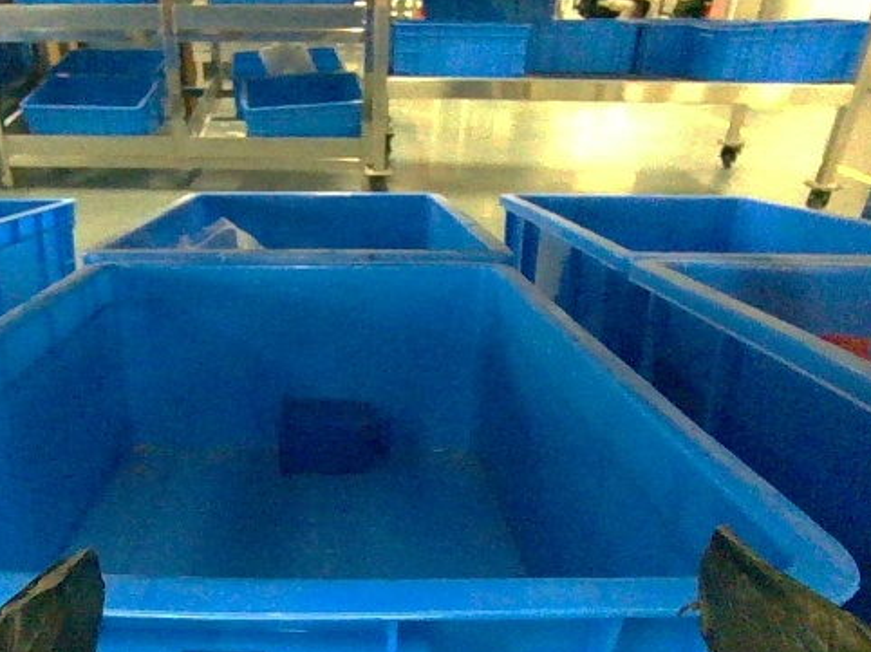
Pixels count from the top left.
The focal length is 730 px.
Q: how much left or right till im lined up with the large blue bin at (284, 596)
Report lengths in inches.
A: 0.8 to the left
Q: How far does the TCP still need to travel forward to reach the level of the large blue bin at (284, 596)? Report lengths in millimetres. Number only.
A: 52
